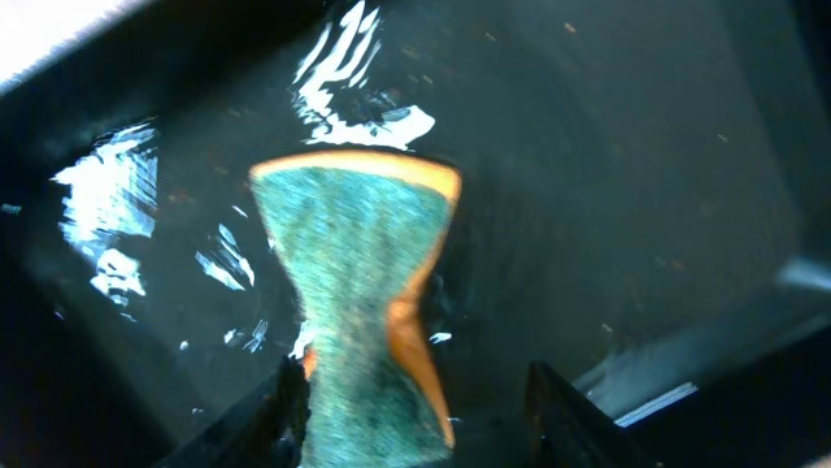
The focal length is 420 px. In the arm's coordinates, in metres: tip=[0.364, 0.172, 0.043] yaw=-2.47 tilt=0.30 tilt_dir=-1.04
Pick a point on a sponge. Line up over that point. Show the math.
Sponge: pixel (356, 206)
Going straight down, the gripper lands at: (409, 343)
Gap right in the image ≈ -0.014 m
Gap up in the image ≈ 0.038 m
Image right, in the arm's axes = (cos(yaw), sin(yaw)) = (cos(-2.47), sin(-2.47)) = (-0.783, -0.622)
Image up, in the arm's axes = (-sin(yaw), cos(yaw)) = (0.622, -0.783)
Move = gap right * image right + gap up * image up = -0.014 * (-0.783, -0.622) + 0.038 * (0.622, -0.783) = (0.035, -0.021) m
New position = tip + move = (0.364, 0.172) + (0.035, -0.021) = (0.399, 0.151) m
Length of the move = sqrt(0.035^2 + (-0.021)^2) = 0.041 m
Lined up before moving (within 0.02 m)? 0.041 >= 0.02, so no
